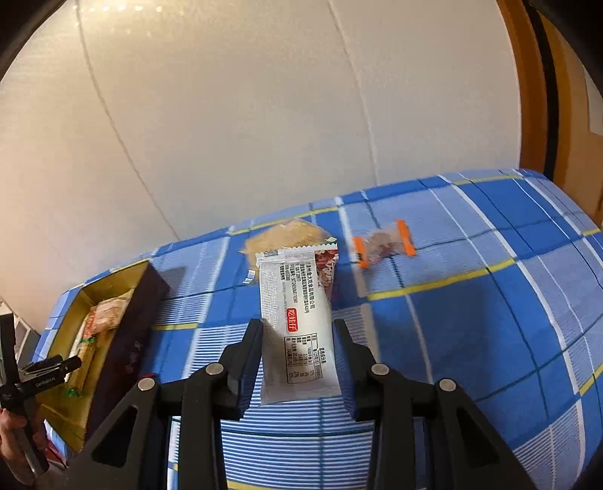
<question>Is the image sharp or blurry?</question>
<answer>The image is fairly sharp, though the small print is hard to read.</answer>
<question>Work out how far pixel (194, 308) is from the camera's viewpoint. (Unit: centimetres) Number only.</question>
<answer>25.3</answer>
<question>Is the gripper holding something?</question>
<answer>Yes, it is.</answer>
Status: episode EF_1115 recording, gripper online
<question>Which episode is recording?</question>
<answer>EF_1115</answer>
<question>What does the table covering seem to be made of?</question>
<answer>Woven fabric</answer>
